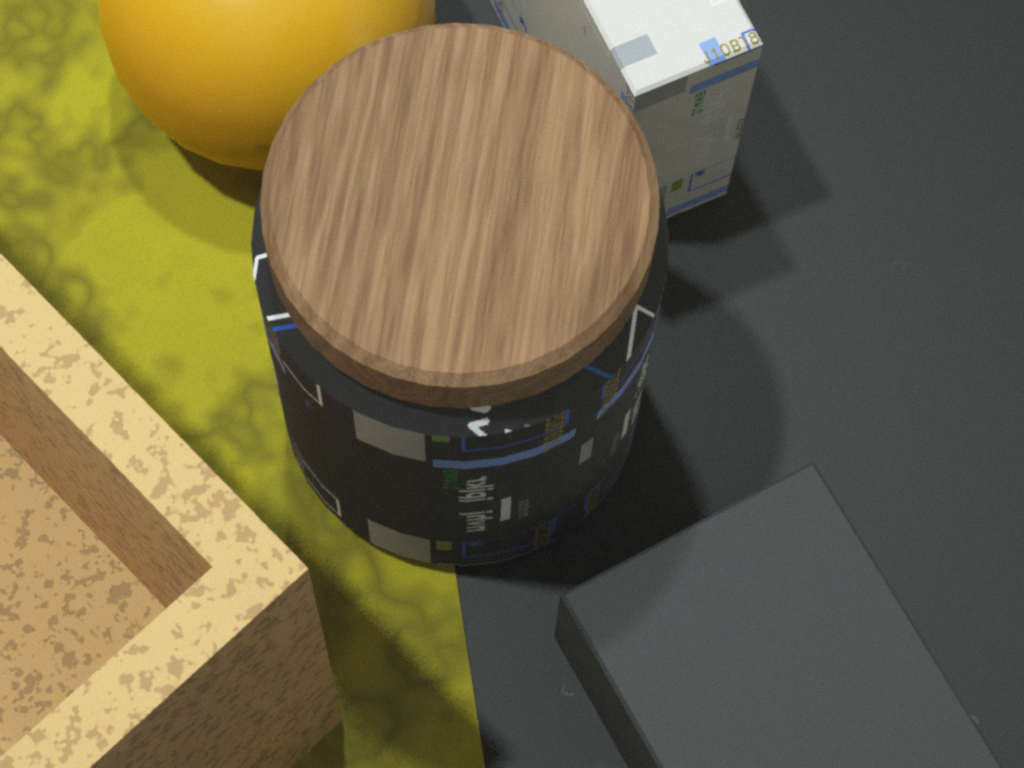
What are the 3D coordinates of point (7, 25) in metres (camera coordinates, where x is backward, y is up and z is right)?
(-0.568, 0.086, -0.121)

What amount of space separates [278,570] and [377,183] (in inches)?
3.03

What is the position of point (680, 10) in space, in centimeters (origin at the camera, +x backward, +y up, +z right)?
(-48.9, 7.7, 3.5)

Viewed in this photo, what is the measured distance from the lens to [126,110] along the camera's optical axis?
22.10 inches

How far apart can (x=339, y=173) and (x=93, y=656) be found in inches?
5.48

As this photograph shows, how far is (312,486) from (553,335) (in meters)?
0.115

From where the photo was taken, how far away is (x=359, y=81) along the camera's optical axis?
17.30 inches

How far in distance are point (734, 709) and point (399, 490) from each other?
0.081 metres

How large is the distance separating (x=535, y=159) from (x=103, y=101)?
0.540ft

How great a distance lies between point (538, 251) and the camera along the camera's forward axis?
428 millimetres

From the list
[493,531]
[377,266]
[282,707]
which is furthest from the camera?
[493,531]

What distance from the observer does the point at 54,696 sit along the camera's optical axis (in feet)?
1.672

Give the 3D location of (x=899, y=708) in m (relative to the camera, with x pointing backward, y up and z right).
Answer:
(-0.478, -0.065, 0.078)

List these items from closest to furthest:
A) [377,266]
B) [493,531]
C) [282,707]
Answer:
[377,266] < [282,707] < [493,531]

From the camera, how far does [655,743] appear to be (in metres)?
0.475

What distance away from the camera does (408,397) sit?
0.430 metres

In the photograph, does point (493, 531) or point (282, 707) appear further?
point (493, 531)

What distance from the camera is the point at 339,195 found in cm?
43.1

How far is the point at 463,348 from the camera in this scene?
42.1 cm

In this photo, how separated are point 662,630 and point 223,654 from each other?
11.6cm

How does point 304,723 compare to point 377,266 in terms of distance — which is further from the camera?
point 304,723

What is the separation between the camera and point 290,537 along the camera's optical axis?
0.526 m
